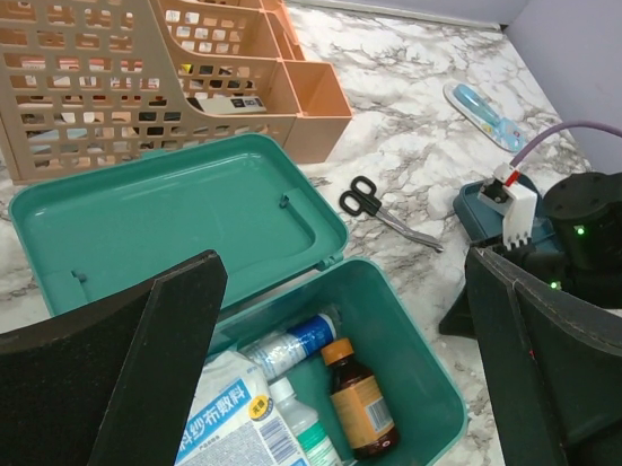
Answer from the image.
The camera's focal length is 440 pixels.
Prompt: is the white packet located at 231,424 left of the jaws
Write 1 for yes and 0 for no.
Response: 1

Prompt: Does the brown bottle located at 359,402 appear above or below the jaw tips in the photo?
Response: Below.

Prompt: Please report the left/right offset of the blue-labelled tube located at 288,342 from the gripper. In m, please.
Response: Left 0.061 m.

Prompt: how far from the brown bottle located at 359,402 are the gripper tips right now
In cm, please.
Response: Roughly 27.8 cm.

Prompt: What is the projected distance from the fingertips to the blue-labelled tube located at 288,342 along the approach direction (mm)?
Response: Roughly 77 mm.

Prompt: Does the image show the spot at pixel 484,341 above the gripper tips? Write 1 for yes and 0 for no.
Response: 0.

